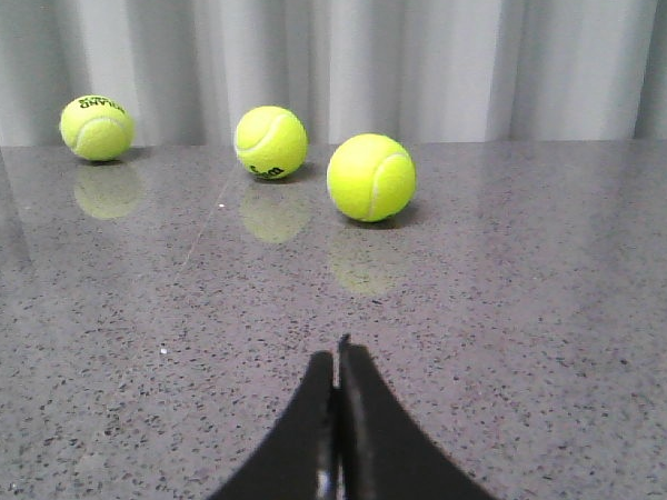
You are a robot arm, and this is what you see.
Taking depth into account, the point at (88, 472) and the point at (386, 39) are 53 centimetres apart.
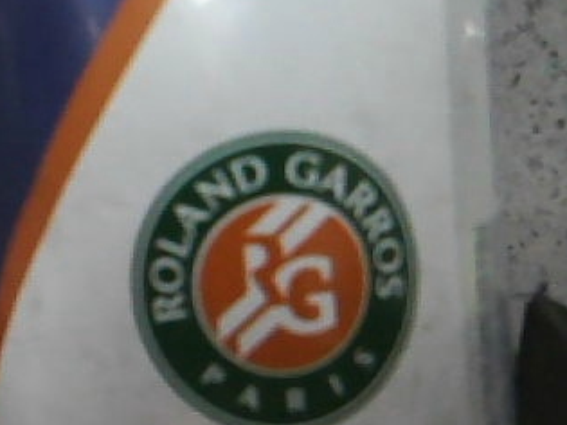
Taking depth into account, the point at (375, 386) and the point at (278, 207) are 2 centimetres apart.
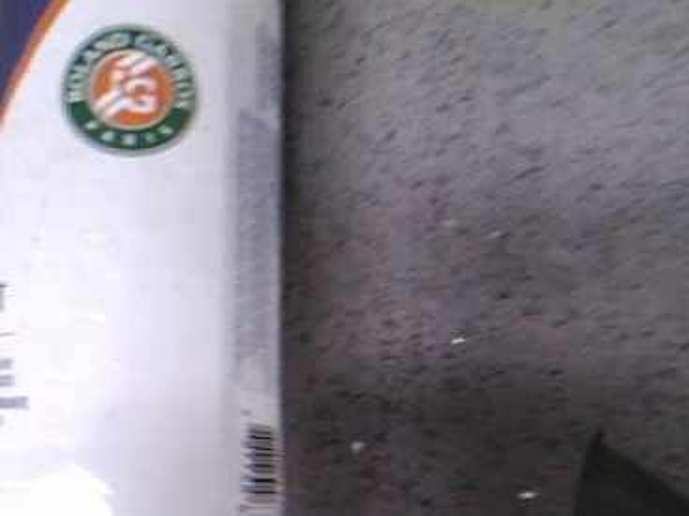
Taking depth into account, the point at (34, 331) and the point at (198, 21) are 8 centimetres apart.
